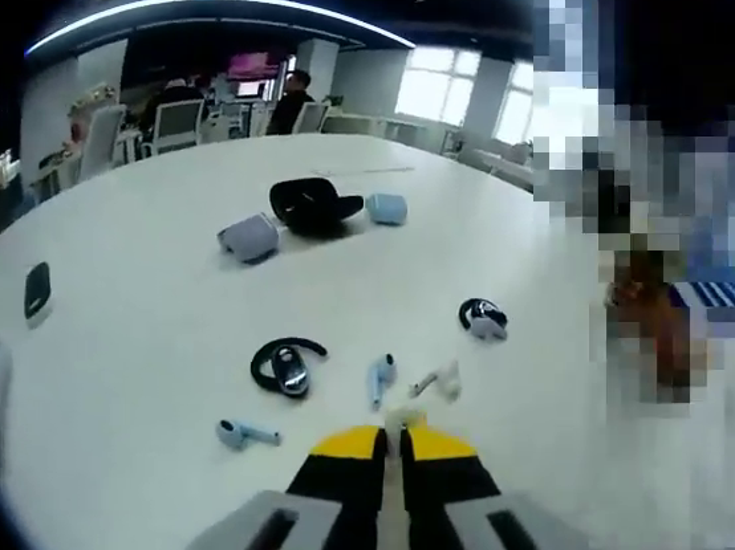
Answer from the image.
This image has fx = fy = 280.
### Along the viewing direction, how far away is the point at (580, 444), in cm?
12.6

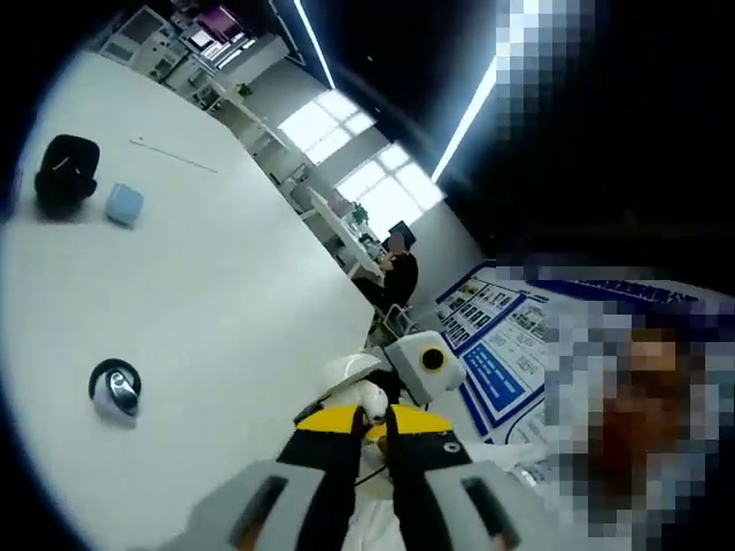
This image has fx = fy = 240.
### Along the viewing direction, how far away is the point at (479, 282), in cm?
379.3

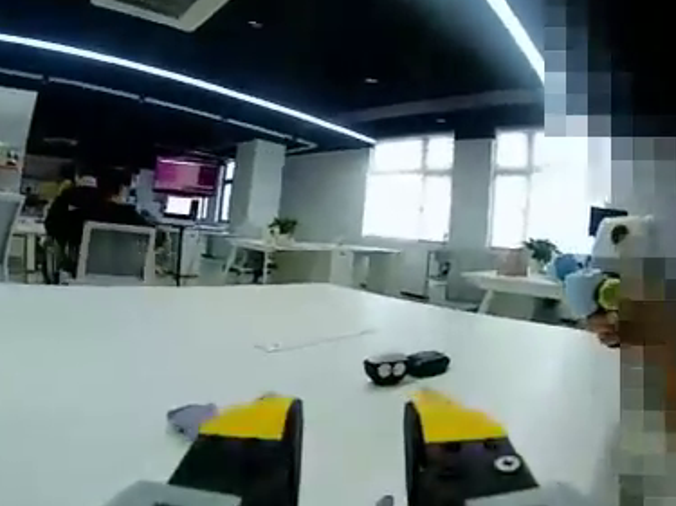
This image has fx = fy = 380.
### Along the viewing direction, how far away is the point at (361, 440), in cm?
38.8

